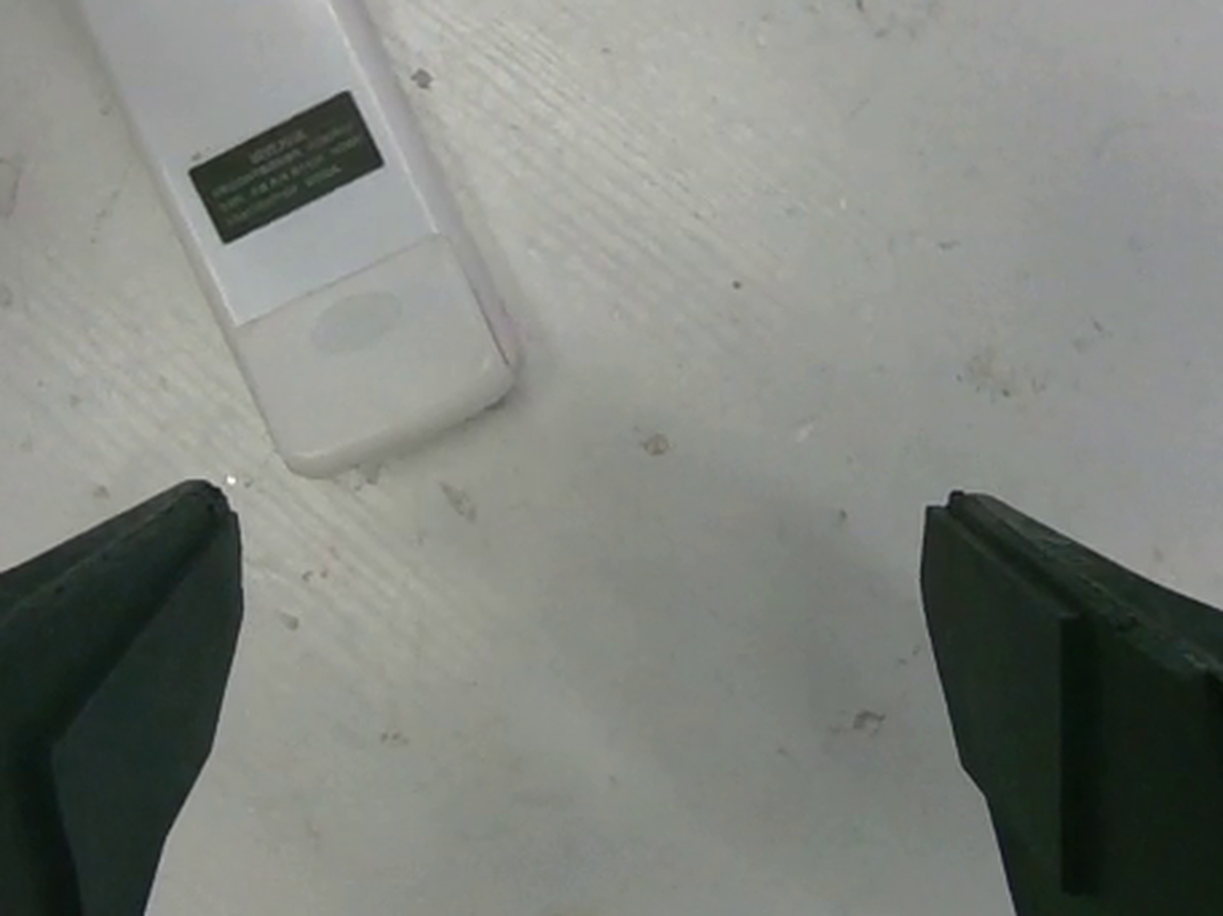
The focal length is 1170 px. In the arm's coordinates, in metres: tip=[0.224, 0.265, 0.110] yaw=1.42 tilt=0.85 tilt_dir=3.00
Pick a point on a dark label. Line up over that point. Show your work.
Dark label: pixel (309, 156)
Going straight down, the gripper lands at: (595, 434)
Offset right in the image ≈ -0.057 m
Offset up in the image ≈ 0.058 m
Image right, in the arm's axes = (cos(yaw), sin(yaw)) = (cos(1.42), sin(1.42)) = (0.150, 0.989)
Image up, in the arm's axes = (-sin(yaw), cos(yaw)) = (-0.989, 0.150)
Move = offset right * image right + offset up * image up = -0.057 * (0.150, 0.989) + 0.058 * (-0.989, 0.150) = (-0.066, -0.048) m
Target = tip + move = (0.224, 0.265) + (-0.066, -0.048) = (0.158, 0.217) m
Distance to move = sqrt((-0.066)^2 + (-0.048)^2) = 0.082 m
Lined up before the move (within 0.02 m)? 0.082 >= 0.02, so no
